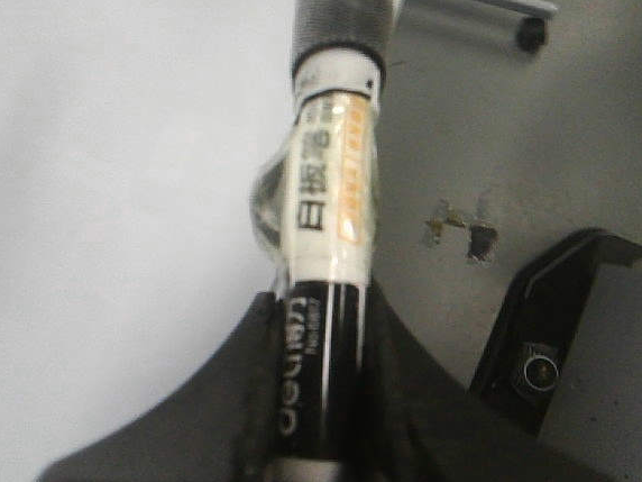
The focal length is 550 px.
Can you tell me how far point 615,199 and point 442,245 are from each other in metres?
0.319

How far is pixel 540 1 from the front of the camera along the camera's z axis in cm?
101.8

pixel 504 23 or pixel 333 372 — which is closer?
pixel 333 372

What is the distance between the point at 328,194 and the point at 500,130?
1.020 metres

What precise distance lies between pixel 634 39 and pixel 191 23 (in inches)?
40.19

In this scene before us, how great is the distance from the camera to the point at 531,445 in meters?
0.072

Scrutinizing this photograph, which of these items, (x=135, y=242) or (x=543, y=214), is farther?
(x=543, y=214)

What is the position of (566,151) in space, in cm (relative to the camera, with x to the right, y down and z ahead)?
(45.9, -16.9, 102.9)

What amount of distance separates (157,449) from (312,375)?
0.137 feet

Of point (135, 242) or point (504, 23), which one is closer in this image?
point (135, 242)

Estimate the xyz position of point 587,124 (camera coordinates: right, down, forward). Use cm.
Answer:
(50.1, -22.0, 103.0)

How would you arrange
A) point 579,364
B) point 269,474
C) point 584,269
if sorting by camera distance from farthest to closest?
point 584,269
point 579,364
point 269,474

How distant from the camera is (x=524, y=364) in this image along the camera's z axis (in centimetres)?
84.0

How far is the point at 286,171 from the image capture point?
11.9 centimetres

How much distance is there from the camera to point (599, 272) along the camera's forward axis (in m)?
0.822

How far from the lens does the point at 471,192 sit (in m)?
1.044

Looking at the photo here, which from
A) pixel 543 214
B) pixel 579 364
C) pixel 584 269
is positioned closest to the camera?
pixel 579 364

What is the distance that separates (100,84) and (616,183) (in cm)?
96.9

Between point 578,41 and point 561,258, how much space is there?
0.456m

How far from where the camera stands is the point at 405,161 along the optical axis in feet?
3.505

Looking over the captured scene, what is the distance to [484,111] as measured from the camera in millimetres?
1060

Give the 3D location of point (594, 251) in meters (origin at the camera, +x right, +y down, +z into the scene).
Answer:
(0.434, 0.015, 0.883)

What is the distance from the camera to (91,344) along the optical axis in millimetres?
319
